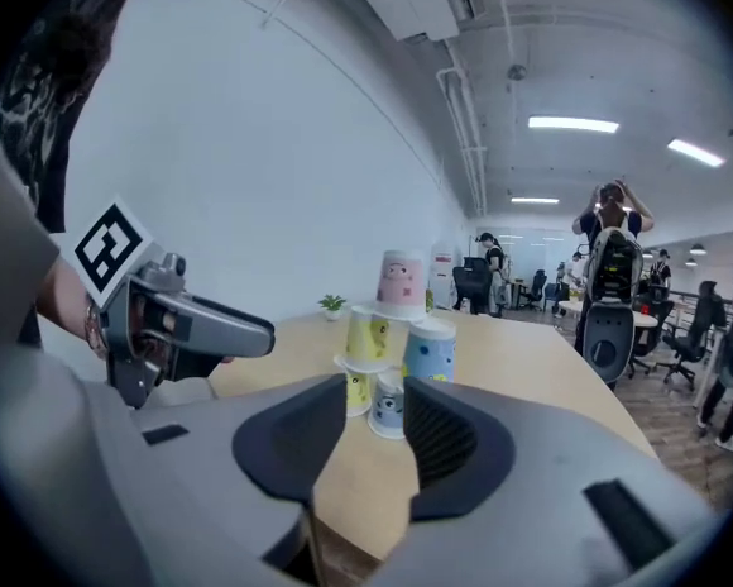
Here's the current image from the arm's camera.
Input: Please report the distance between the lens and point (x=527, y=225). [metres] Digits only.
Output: 4.006
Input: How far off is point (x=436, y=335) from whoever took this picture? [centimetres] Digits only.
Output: 18.9
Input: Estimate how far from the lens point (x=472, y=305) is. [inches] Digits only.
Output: 80.3
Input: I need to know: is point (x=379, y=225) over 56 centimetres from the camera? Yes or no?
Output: yes
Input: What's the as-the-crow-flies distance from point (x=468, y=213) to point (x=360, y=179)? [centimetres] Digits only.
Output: 522.2
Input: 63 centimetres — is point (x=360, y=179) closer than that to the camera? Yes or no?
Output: no
